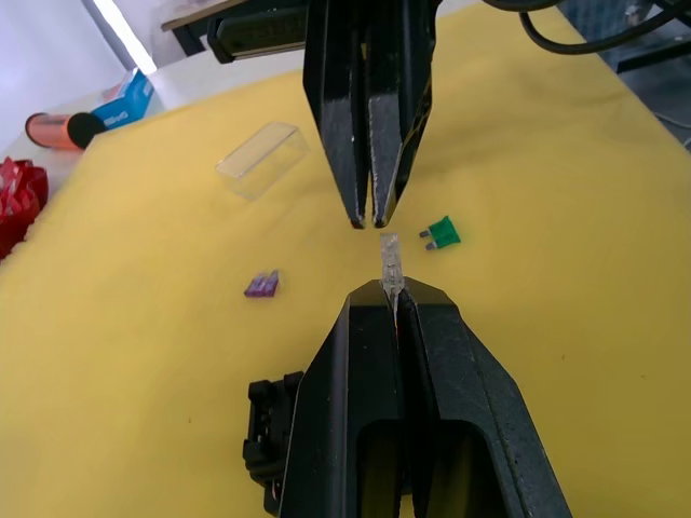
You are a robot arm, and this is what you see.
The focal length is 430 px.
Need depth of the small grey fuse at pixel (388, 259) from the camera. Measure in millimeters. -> Roughly 97 millimeters from the viewpoint.
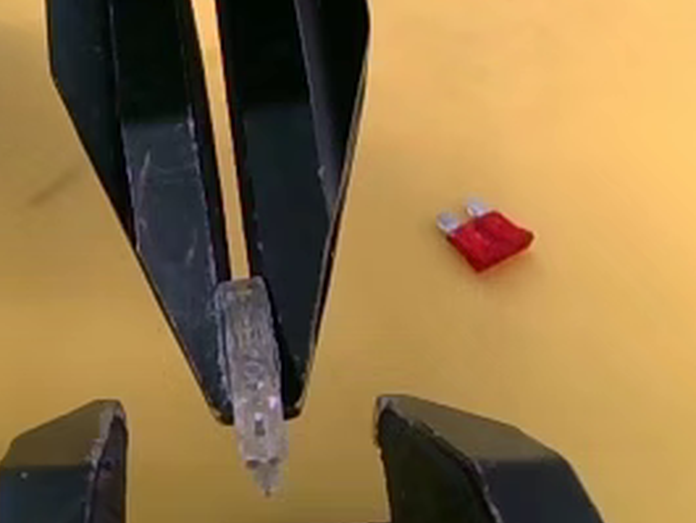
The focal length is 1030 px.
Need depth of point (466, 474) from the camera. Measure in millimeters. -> Roughly 78 millimeters from the viewpoint.
